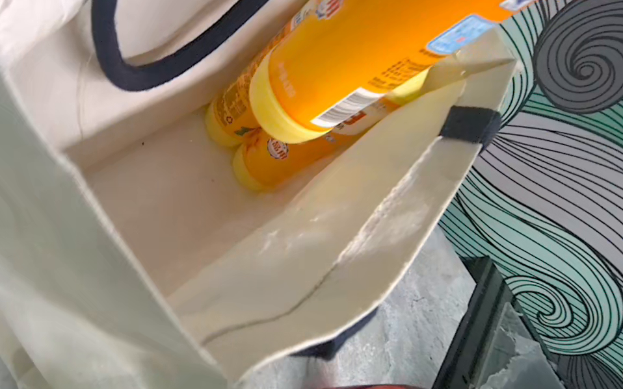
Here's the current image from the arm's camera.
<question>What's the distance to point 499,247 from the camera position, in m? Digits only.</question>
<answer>0.768</answer>
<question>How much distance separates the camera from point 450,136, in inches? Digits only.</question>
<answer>11.8</answer>
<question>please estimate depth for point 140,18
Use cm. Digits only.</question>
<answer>26.1</answer>
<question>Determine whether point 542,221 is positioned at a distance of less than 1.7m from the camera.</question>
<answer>Yes</answer>
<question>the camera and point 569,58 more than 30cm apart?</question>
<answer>Yes</answer>
